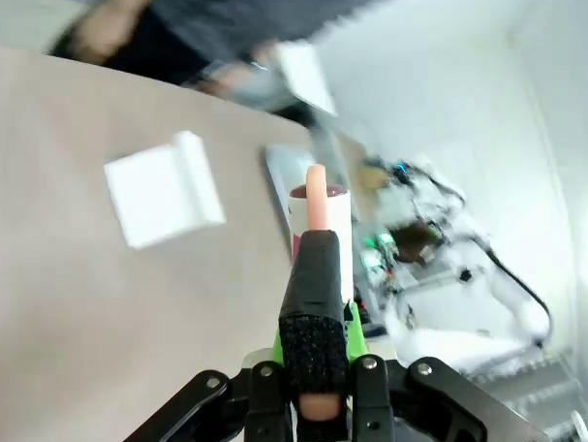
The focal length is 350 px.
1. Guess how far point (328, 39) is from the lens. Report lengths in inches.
129.3 in
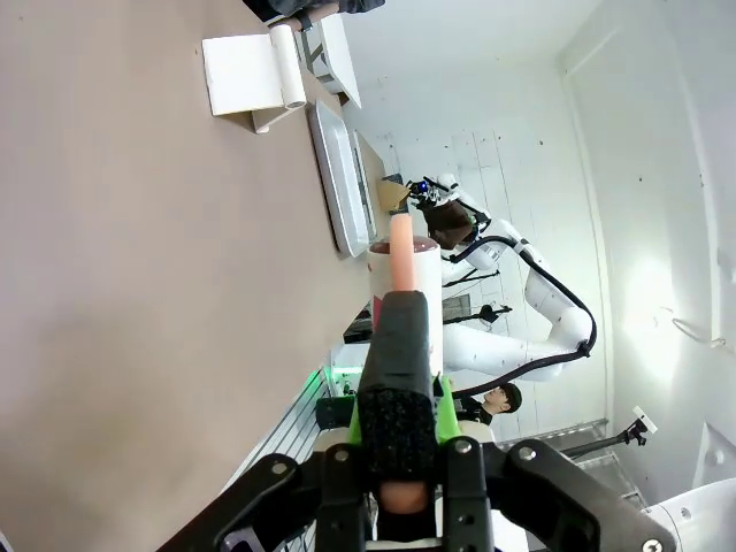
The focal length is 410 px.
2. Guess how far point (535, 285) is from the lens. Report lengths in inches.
46.4 in
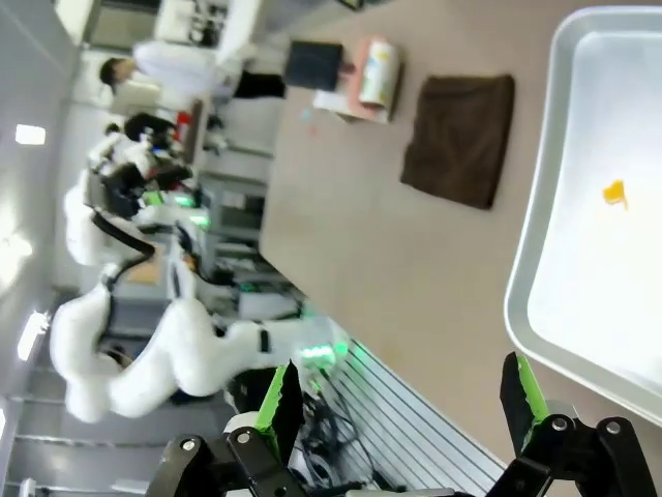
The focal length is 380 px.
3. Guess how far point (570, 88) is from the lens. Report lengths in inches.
11.8 in
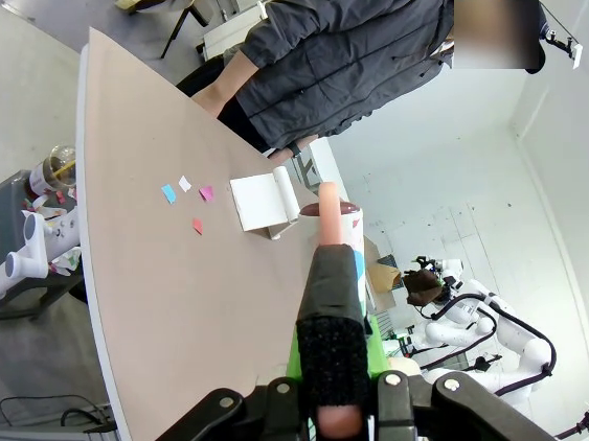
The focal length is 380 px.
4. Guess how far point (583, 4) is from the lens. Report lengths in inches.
60.7 in
